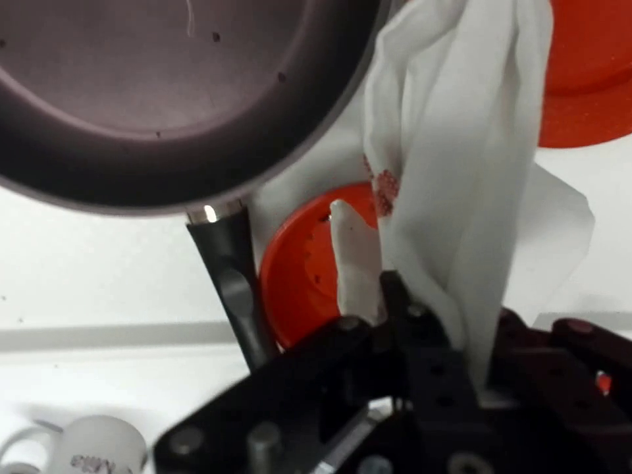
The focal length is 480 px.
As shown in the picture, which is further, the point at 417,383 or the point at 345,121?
the point at 345,121

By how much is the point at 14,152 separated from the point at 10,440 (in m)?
0.30

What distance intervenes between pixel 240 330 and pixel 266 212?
0.10 metres

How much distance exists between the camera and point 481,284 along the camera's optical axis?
126 millimetres

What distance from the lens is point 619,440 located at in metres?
0.08

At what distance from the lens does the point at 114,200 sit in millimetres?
303

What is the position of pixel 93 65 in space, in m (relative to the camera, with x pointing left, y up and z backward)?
(0.144, 0.111, -0.320)

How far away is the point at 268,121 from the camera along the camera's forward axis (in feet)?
1.08

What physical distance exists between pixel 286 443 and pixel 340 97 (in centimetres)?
20.9

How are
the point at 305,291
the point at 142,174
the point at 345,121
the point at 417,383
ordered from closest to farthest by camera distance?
the point at 417,383, the point at 142,174, the point at 345,121, the point at 305,291

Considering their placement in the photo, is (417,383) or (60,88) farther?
(60,88)

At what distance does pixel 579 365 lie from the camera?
0.10m

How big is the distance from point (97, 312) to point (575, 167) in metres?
0.41

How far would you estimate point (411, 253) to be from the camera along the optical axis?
0.14 metres

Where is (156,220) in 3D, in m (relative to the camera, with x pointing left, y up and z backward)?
(0.122, 0.012, -0.377)

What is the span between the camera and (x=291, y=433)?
3.68 inches

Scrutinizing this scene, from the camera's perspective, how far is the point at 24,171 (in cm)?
30.0
